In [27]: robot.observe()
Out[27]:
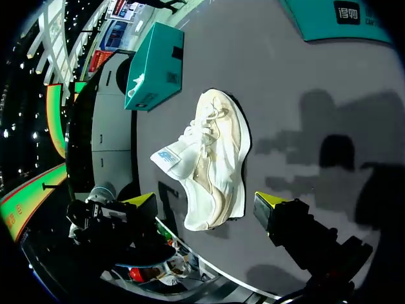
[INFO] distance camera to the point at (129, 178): 232.9 cm
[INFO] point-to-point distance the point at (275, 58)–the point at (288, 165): 20.5 cm
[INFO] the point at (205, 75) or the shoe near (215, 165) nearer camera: The shoe near (215, 165)
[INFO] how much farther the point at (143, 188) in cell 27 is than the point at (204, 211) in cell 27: 64.5 cm
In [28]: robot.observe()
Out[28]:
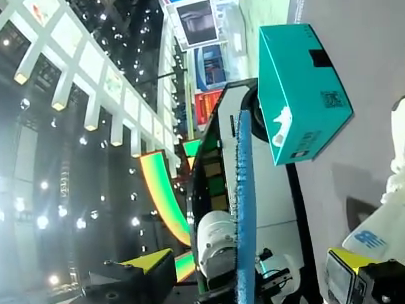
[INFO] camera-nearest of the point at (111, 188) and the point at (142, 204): The point at (111, 188)
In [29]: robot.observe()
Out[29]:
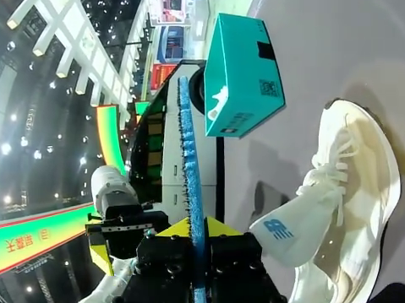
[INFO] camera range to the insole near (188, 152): 10.5 cm
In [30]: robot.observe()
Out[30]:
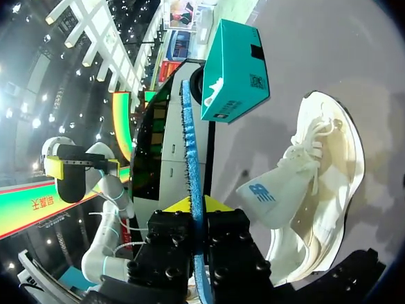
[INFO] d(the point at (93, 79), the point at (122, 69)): 188.2 cm
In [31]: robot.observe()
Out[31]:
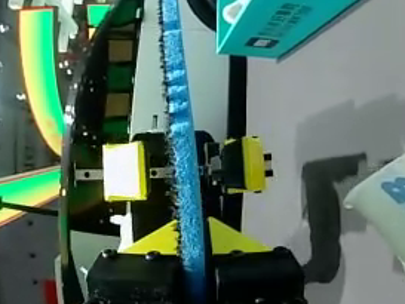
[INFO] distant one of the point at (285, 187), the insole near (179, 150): The point at (285, 187)
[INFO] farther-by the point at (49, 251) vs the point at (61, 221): 341.2 cm
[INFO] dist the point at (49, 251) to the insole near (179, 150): 703.3 cm
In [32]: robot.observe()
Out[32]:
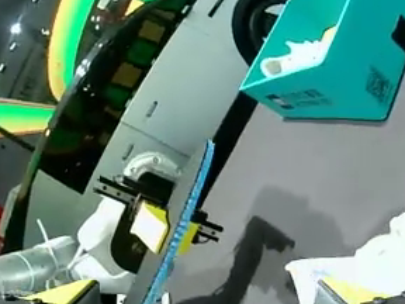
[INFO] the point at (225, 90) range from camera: 266.8 cm
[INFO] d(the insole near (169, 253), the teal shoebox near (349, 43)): 36.0 cm
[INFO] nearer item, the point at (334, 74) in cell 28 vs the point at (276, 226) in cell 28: The point at (334, 74) in cell 28
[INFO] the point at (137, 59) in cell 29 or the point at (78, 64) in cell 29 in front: The point at (78, 64) in cell 29
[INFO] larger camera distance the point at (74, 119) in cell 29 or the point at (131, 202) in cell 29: The point at (74, 119) in cell 29
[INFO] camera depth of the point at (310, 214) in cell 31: 50.0 cm
